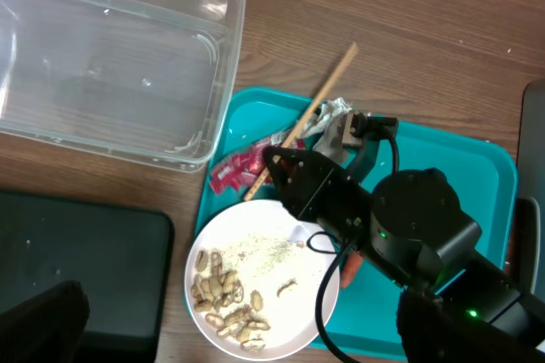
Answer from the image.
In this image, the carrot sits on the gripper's right.
